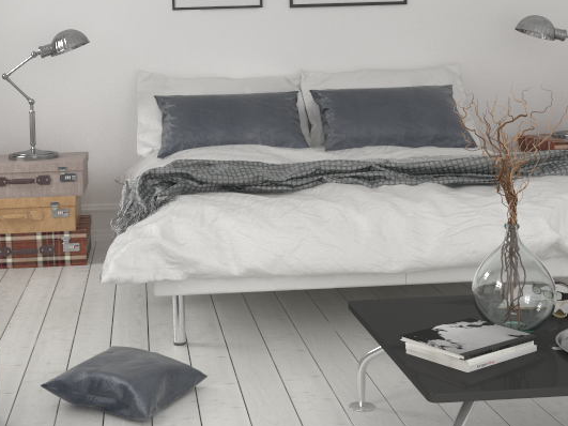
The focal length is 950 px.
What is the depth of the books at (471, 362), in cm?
234.9
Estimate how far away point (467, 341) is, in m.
2.349
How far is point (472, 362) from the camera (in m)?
2.341
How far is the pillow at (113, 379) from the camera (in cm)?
299.1
